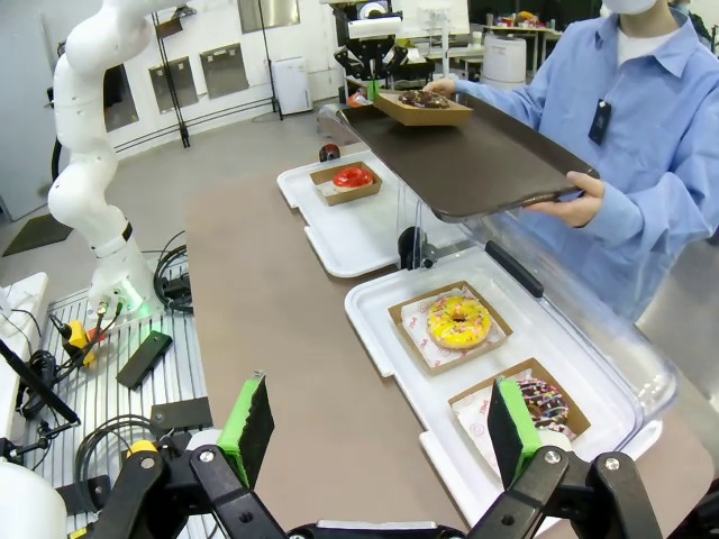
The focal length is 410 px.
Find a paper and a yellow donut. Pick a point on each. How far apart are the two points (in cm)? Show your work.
Paper: at (438, 356), depth: about 57.1 cm
Yellow donut: at (457, 320), depth: about 58.6 cm
Difference across the image: about 5.9 cm
Depth difference = 58.6 - 57.1 = 1.5 cm
Distance = sqrt(difference across the image^2 + depth difference^2) = sqrt(5.9^2 + 1.5^2) = 6.1 cm
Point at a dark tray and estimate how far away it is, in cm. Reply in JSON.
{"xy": [488, 165], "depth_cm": 53.5}
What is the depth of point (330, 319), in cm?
65.0
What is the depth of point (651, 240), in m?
0.463
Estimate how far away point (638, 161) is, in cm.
51.2
